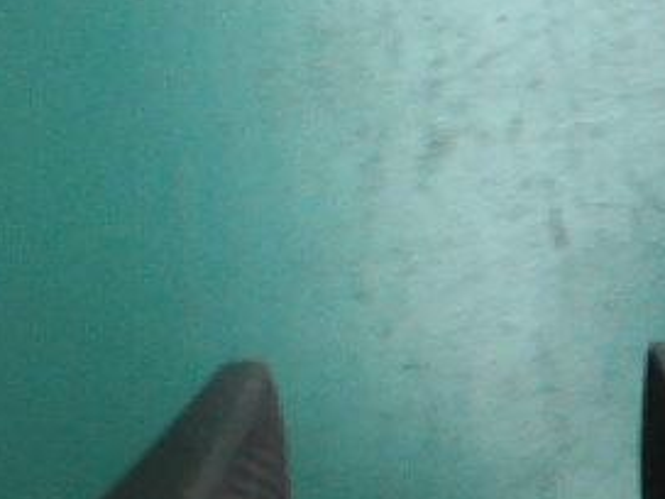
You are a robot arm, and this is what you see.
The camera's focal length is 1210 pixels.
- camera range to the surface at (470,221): 10.5 inches.
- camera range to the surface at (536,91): 10.7 inches.
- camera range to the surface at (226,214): 10.6 inches.
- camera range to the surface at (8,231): 10.7 inches.
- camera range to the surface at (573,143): 10.6 inches.
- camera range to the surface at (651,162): 10.5 inches.
